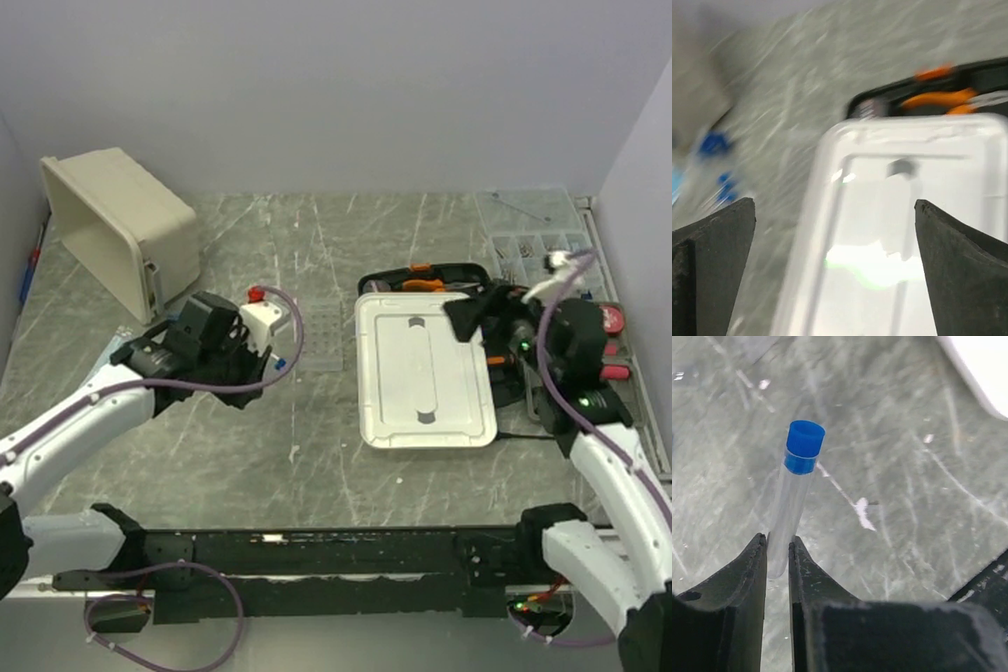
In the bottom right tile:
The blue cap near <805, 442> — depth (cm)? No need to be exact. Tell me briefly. Roughly 10 centimeters.
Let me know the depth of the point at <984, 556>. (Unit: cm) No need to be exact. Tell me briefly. 31 centimeters or so.
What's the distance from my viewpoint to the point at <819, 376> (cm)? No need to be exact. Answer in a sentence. Its depth is about 23 centimeters.
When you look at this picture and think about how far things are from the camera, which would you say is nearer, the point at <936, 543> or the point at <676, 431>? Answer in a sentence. The point at <676, 431> is nearer.
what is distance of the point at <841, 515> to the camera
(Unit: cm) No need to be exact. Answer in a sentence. The point at <841, 515> sits about 26 centimeters away.
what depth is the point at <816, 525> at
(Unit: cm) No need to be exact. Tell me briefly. 26 centimeters or so.
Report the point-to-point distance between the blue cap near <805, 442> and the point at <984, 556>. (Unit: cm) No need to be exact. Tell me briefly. Roughly 26 centimeters in a straight line.
